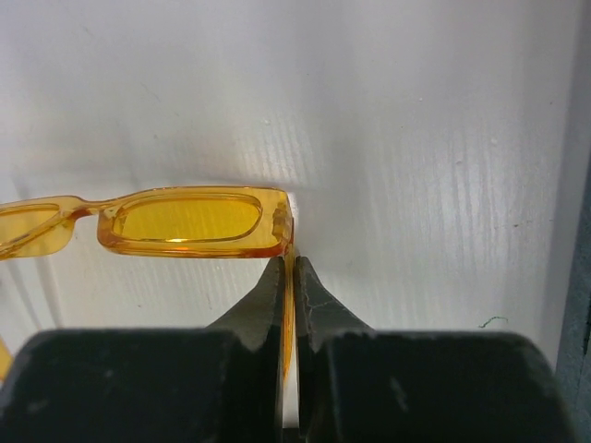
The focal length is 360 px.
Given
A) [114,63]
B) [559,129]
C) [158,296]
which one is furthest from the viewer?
[158,296]

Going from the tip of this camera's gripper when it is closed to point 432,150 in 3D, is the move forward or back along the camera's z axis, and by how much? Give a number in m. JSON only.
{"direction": "back", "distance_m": 0.019}

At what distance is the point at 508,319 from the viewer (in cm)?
14.5

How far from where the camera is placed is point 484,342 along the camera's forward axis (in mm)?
34

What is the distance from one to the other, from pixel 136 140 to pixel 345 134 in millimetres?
88

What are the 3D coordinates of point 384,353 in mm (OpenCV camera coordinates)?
(8, 12, 33)

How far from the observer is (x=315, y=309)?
0.090 meters

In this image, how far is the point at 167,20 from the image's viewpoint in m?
0.135

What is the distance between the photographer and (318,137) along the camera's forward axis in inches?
5.41

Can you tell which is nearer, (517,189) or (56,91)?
(517,189)

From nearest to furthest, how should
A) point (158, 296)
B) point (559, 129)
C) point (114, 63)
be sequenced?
point (559, 129), point (114, 63), point (158, 296)

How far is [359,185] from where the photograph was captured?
0.140m

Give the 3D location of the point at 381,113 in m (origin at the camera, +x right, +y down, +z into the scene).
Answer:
(0.031, -0.040, 0.130)

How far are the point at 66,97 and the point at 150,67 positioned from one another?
43mm

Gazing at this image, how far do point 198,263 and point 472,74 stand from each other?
5.22 inches

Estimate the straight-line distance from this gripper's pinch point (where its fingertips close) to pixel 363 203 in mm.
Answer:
38

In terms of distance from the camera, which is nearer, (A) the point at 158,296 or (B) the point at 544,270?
(B) the point at 544,270

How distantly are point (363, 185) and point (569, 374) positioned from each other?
0.345ft

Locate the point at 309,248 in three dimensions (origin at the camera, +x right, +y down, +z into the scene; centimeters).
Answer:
(0.6, 1.1, 15.2)

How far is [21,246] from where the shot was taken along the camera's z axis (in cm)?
12.6

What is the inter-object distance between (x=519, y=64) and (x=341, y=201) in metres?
0.075

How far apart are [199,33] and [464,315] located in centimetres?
15.3

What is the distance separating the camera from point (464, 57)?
0.394ft

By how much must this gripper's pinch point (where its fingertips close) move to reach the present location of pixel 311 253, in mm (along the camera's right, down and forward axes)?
(9, -4, 3)

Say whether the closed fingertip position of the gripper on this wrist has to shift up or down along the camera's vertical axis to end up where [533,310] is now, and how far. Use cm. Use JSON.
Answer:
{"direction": "down", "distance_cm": 1.8}

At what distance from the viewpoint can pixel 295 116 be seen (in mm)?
137

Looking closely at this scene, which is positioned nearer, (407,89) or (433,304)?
(407,89)
